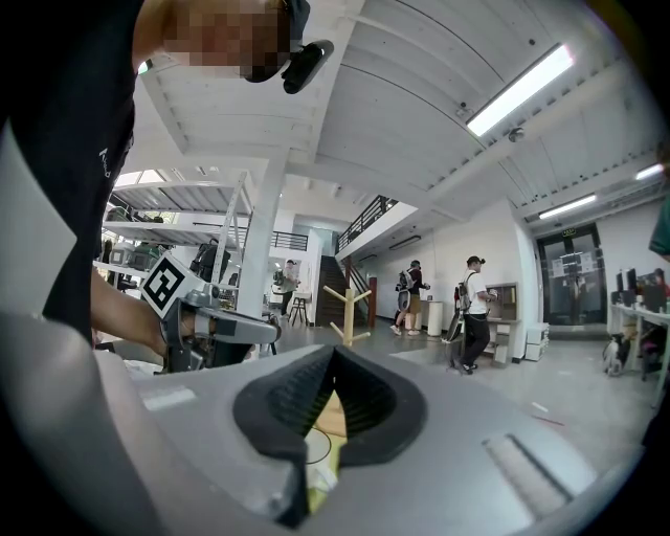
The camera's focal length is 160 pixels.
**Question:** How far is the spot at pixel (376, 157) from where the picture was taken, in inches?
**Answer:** 80.5in.

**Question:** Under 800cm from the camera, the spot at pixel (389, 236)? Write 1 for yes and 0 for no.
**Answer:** 1

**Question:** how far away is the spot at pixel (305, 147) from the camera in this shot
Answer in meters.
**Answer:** 1.934m.

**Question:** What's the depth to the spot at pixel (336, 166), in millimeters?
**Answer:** 2145mm.

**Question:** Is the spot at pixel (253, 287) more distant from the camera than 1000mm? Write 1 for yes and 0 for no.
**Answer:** 1

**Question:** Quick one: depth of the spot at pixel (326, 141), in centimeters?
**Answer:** 184.7cm.

